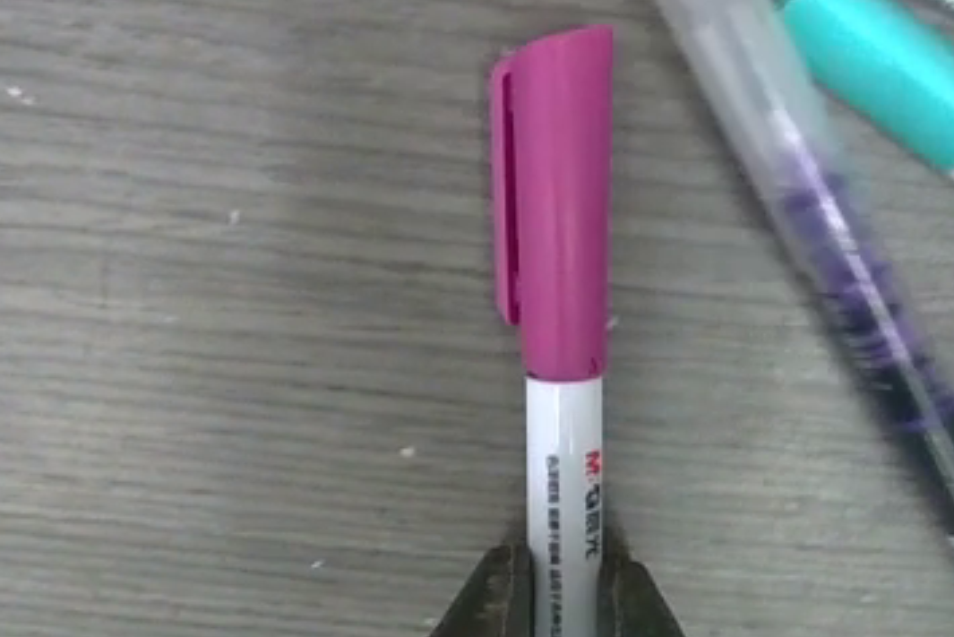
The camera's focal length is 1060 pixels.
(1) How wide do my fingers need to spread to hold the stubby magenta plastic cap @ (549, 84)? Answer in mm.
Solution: That'd be about 14 mm.
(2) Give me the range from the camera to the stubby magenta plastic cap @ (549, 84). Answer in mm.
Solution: About 118 mm from the camera.
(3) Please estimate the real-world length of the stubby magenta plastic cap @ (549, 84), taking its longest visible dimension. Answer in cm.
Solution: 4.0 cm or so.
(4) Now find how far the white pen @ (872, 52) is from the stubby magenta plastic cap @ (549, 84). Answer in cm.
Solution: Roughly 3.8 cm in a straight line.
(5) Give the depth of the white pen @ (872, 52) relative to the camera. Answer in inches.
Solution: The camera is 4.8 in from the white pen @ (872, 52).
